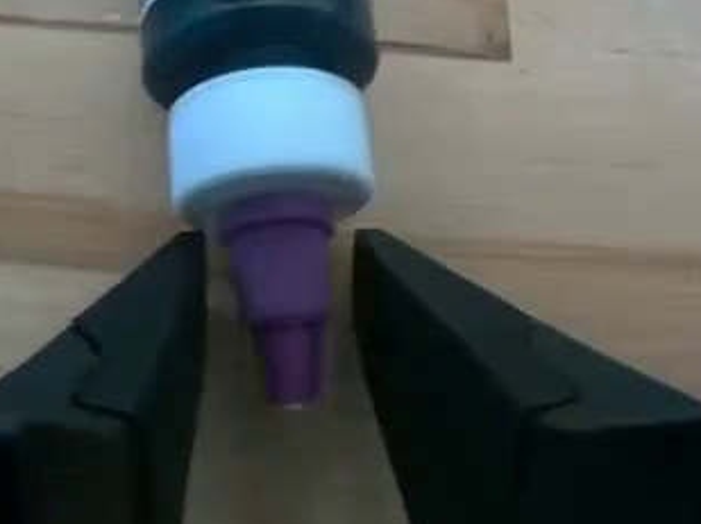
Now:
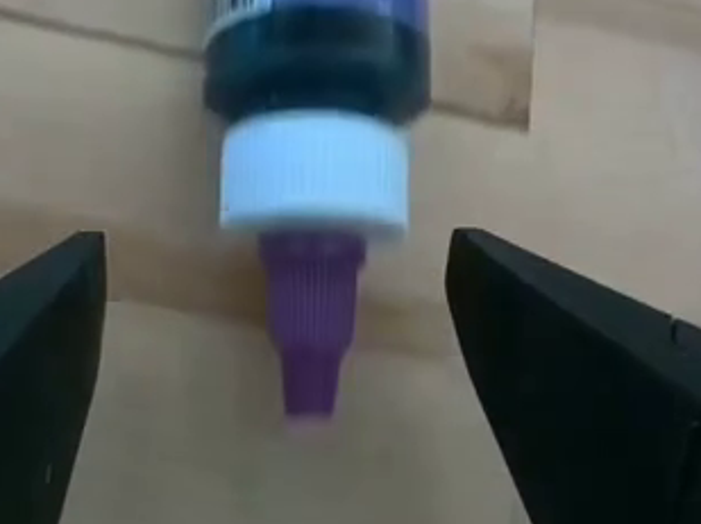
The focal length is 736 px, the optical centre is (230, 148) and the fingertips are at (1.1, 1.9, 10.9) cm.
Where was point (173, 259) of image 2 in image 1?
[148, 227]
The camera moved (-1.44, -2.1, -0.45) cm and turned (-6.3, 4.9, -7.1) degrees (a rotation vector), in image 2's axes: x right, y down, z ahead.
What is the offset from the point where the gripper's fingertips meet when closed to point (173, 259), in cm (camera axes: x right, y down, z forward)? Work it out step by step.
Same point in image 1: (148, 227)
Lens distortion: small
Corrected for the turn = (148, 227) rotated by (6.3, -4.9, 7.1) degrees = (80, 132)
Disparity in y = 132 - 259 = -127 px
Pixels from centre = 132 - 148 = -16 px
Depth = (focal length * move down - pixels from centre * move ahead) / disparity = (736 * (-2.1) - (-16) * (-0.45)) / (-127) = (-1545.6 - 7.2) / (-127) = -1552.8 / (-127) = 12.2 cm
Right of the camera = (x - centre x) * depth / focal length = (173 - 230) * 12.2 / 736 = -0.9 cm
Down from the camera = (y - centre y) * depth / focal length = (259 - 148) * 12.2 / 736 = 1.8 cm
Offset = (right, down, depth) - fingertips = (-0.9, 1.8, 12.2) - (1.1, 1.9, 10.9) = (-2.0, -0.1, 1.3) cm
Would closing now pinch that exact spot? maybe
